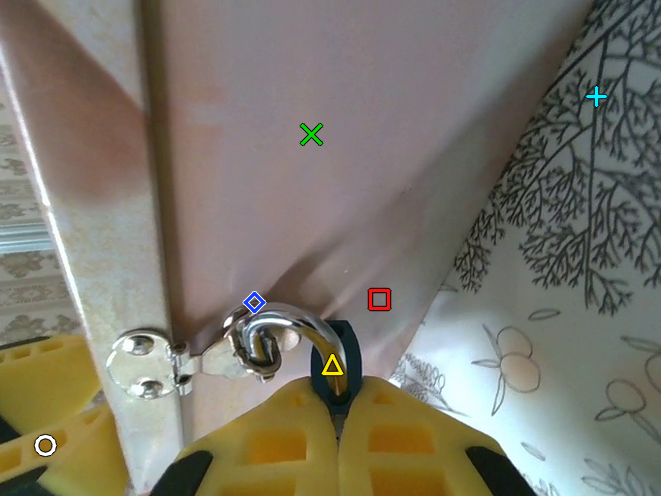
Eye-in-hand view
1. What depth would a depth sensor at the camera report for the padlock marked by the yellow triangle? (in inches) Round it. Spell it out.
three inches
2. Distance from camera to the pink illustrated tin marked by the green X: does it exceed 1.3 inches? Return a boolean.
true
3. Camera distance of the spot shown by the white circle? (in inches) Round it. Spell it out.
five inches
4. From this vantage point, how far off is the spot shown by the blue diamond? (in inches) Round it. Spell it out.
three inches
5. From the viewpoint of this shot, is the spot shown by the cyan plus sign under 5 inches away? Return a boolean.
true
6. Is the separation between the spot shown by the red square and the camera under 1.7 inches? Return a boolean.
false
